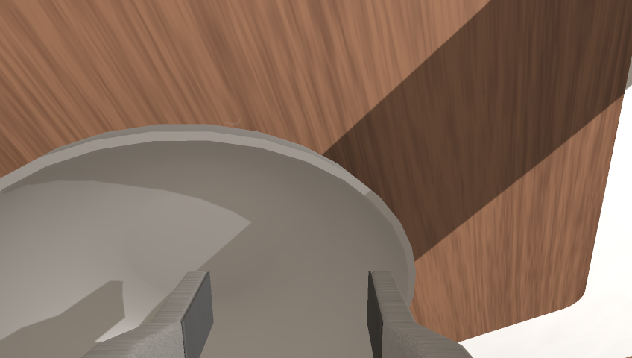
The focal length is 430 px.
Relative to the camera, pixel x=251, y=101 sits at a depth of 17 cm.
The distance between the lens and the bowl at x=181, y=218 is 19 cm.
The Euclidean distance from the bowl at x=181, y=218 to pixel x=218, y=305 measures 6 cm.
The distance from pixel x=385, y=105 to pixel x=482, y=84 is 4 cm.
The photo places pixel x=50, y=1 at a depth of 14 cm.
